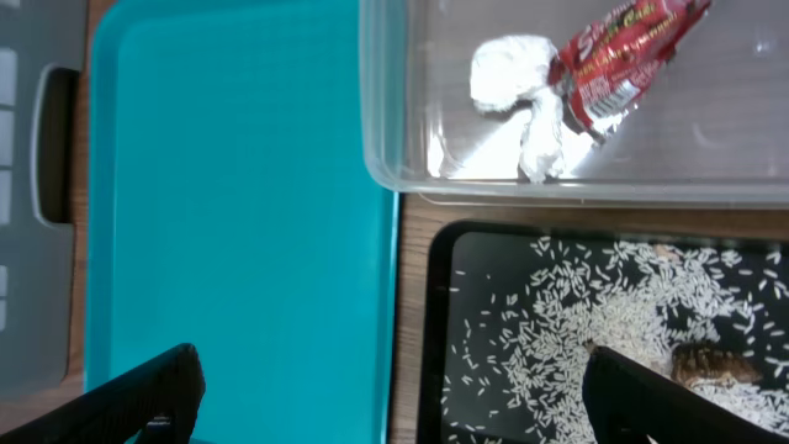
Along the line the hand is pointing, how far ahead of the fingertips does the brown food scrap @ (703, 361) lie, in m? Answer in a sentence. The forward distance from the fingertips along the gripper's axis to the brown food scrap @ (703, 361) is 0.107 m.
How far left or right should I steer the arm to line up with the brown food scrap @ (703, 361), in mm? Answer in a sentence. The lateral move that lines the hand up with the brown food scrap @ (703, 361) is 183 mm to the right.
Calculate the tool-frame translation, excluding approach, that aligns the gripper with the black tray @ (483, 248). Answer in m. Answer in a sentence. The gripper should go 0.065 m to the right and 0.067 m down.
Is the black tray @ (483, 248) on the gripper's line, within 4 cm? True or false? False
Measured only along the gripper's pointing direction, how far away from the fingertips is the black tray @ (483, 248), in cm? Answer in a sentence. The black tray @ (483, 248) lies ahead of the gripper tips, along the gripper axis, by 18.2 cm.
